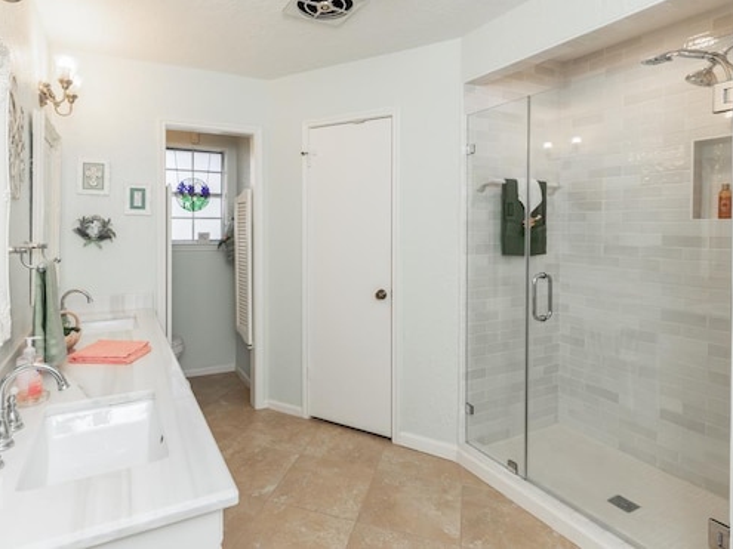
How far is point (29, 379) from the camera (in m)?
1.319
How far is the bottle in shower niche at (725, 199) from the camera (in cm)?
211.3
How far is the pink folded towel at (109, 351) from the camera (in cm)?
180.9
